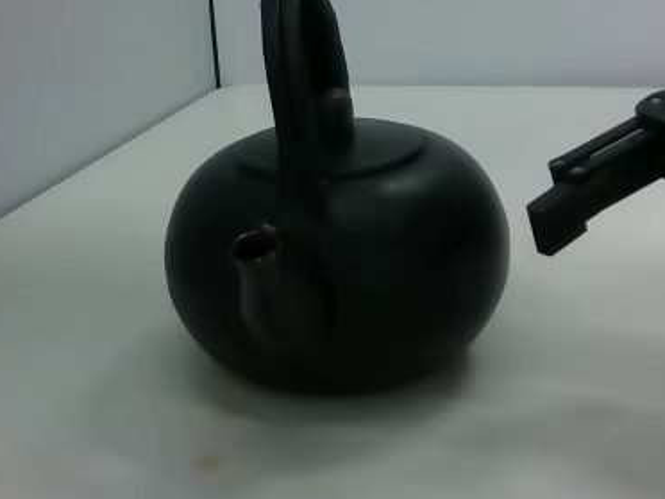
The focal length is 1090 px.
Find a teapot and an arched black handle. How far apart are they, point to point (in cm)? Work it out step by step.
Teapot: at (338, 240), depth: about 37.8 cm
Arched black handle: at (306, 70), depth: about 38.0 cm
Difference across the image: about 6.0 cm
Depth difference = 38.0 - 37.8 = 0.2 cm
Distance = sqrt(difference across the image^2 + depth difference^2) = sqrt(6.0^2 + 0.2^2) = 6.0 cm
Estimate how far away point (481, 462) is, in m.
0.364
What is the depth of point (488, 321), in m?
0.418
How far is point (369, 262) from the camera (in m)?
0.379
